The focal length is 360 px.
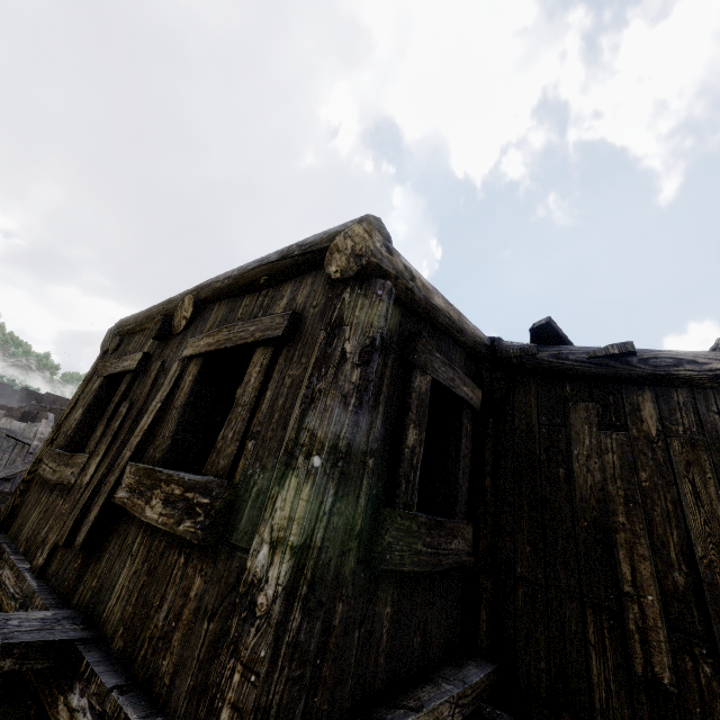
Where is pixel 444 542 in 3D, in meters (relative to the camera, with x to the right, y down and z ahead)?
(0.59, 1.28, 2.51)

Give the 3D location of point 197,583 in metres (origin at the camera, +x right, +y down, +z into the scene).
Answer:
(-0.81, 1.12, 1.80)

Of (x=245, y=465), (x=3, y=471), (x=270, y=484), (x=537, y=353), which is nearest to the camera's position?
(x=270, y=484)

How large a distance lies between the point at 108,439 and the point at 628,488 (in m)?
4.49

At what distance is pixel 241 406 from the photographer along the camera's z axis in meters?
2.29

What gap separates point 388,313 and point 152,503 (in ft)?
6.26

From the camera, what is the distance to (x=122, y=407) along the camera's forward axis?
140 inches

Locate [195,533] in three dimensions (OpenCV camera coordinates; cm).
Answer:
(-84, 88, 183)

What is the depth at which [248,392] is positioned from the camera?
7.62ft

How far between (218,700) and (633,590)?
2.73 m

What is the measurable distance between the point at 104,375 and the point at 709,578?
5910 mm

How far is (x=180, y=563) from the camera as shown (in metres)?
1.96

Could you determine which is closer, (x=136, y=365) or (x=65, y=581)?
(x=65, y=581)

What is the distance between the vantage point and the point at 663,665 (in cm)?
229

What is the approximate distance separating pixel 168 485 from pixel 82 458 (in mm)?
1933

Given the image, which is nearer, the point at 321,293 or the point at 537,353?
the point at 321,293

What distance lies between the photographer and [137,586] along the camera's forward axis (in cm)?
210

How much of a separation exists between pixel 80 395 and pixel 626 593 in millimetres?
6057

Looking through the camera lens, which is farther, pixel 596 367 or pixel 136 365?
pixel 136 365

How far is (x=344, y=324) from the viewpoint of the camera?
83.8 inches

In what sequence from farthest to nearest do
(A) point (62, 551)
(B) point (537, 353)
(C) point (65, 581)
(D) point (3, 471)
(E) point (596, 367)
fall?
(D) point (3, 471), (B) point (537, 353), (E) point (596, 367), (A) point (62, 551), (C) point (65, 581)

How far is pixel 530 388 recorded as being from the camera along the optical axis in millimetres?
3725

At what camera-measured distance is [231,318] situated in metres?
3.17
